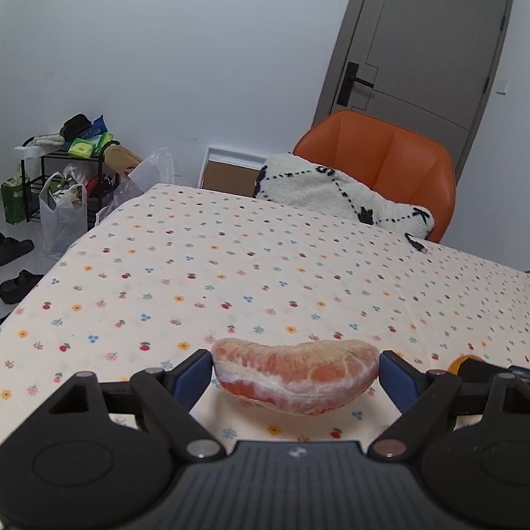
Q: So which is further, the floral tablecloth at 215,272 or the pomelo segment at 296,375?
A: floral tablecloth
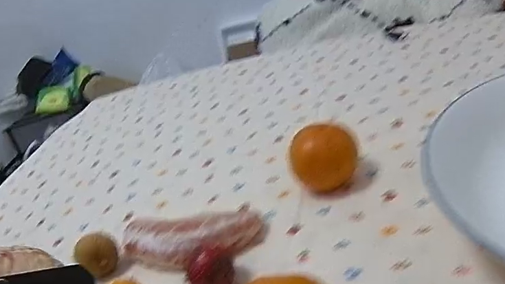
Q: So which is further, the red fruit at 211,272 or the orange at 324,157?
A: orange
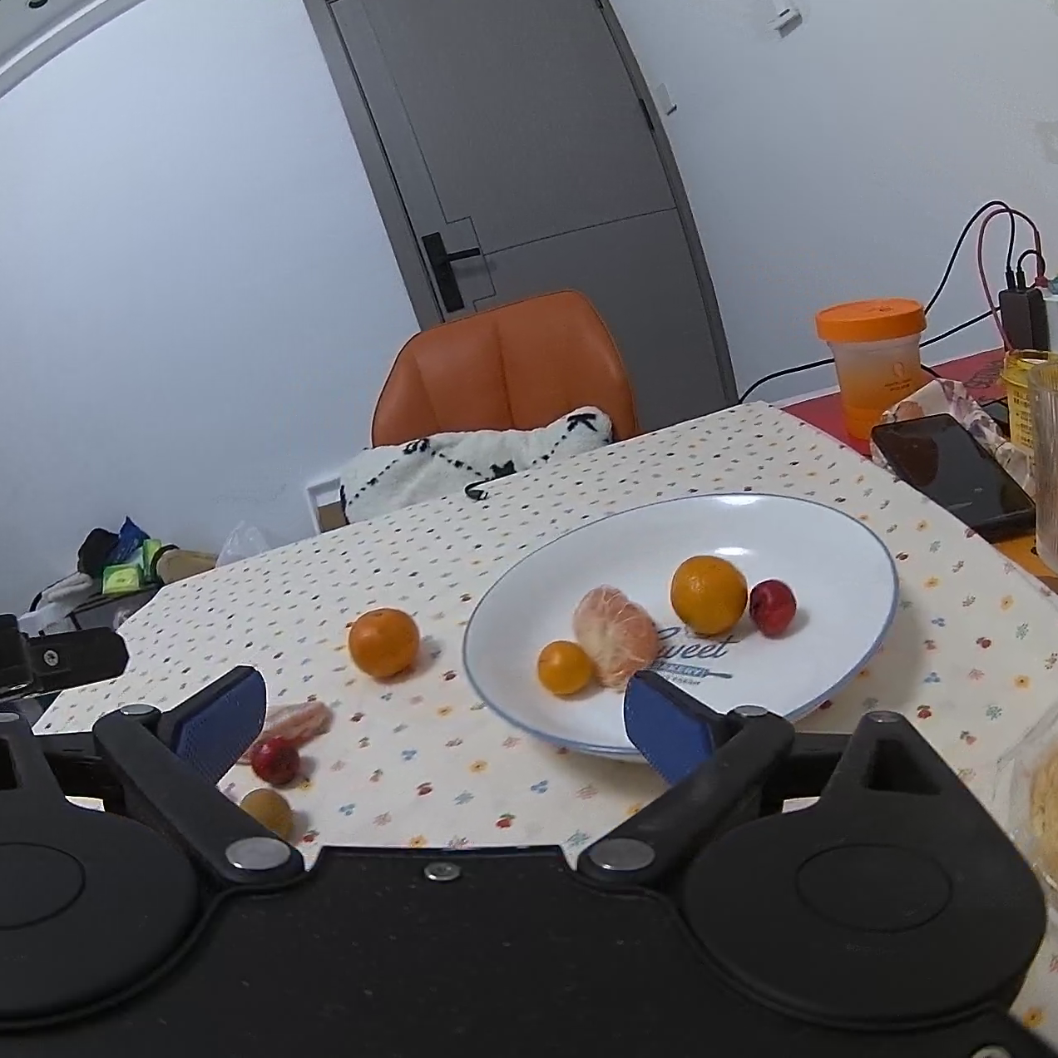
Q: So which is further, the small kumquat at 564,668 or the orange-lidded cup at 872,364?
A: orange-lidded cup
